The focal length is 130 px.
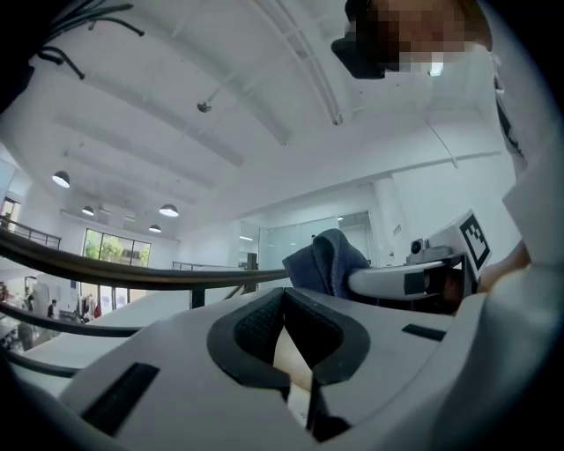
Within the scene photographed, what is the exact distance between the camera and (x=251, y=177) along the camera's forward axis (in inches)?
146.96

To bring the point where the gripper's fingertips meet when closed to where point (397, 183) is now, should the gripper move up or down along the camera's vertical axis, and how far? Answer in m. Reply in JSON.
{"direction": "up", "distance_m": 0.781}

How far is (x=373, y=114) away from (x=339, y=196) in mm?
2672

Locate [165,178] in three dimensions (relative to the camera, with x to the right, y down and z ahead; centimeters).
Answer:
(-403.6, -161.9, 355.2)

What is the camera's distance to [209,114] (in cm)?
230.2

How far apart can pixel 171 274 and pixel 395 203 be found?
3260 millimetres

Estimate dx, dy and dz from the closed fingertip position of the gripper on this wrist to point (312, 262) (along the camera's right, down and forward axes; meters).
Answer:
(0.021, -0.018, 0.015)

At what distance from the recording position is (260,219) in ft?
17.309

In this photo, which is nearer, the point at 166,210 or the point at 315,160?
the point at 315,160

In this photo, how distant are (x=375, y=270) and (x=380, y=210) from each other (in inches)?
180.20

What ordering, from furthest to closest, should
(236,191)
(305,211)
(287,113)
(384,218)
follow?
(305,211) > (236,191) > (384,218) > (287,113)

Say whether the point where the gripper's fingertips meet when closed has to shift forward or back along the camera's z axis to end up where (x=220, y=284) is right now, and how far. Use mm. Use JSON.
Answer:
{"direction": "forward", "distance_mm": 456}

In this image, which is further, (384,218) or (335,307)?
(384,218)

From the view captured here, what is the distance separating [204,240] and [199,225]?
0.681 m

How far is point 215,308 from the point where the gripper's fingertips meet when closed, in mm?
64

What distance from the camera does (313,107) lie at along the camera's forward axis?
234.8 cm

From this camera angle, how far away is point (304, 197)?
288.4cm

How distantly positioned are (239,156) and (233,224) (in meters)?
2.181

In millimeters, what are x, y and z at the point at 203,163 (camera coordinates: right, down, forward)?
(-2517, -1963, 3618)

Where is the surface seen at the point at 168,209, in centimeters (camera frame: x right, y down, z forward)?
(-339.8, -48.3, 324.3)

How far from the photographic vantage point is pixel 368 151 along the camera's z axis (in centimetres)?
214.2

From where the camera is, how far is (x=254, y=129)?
2.893m

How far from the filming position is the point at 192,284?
1.478 feet

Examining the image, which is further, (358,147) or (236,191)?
(236,191)

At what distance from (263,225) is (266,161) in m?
2.827

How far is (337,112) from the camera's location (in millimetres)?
2276

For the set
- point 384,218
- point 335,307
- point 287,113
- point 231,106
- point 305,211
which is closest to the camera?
point 335,307
